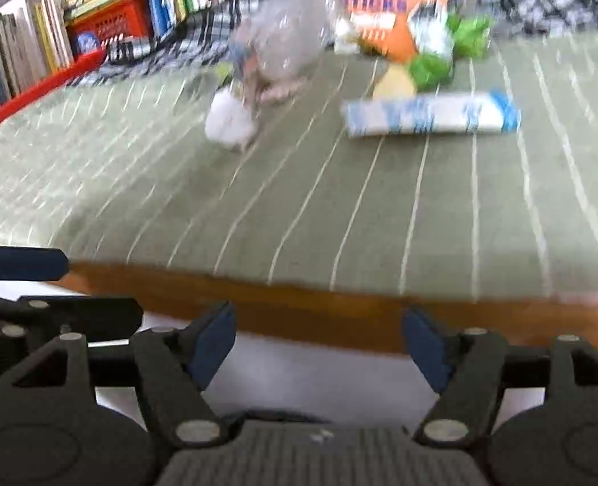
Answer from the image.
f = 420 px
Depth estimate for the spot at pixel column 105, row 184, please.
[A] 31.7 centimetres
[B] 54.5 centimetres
[A]

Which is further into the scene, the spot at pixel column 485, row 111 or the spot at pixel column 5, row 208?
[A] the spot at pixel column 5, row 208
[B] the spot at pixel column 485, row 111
[A]

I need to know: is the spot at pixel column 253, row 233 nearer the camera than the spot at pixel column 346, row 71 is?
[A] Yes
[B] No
[A]

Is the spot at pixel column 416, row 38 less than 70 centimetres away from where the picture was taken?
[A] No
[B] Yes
[B]

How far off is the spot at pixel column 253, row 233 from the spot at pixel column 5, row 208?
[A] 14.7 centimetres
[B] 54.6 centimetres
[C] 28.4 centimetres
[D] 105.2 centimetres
[C]

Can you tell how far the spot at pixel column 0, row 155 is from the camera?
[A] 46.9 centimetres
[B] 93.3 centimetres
[A]

